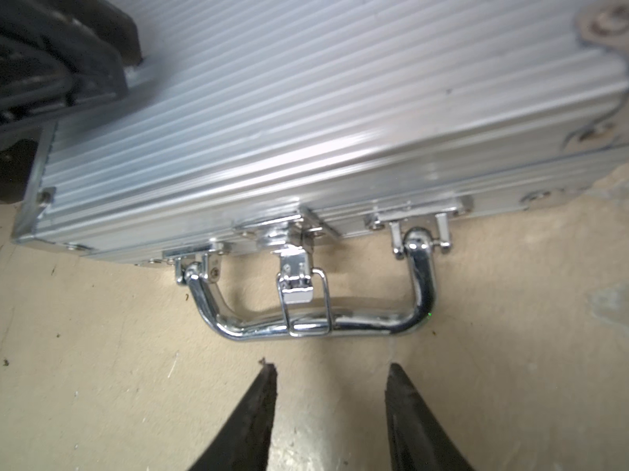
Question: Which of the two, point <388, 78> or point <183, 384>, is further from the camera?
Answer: point <183, 384>

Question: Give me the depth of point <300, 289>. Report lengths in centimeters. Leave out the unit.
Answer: 10.5

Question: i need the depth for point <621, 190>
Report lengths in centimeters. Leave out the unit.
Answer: 9.2

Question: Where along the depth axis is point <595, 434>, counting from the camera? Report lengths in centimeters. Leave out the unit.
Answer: 8.1

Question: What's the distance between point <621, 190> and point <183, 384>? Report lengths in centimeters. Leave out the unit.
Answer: 21.0

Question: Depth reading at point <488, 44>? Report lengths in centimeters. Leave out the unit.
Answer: 6.1

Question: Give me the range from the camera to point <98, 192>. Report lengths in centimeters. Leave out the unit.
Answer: 10.1

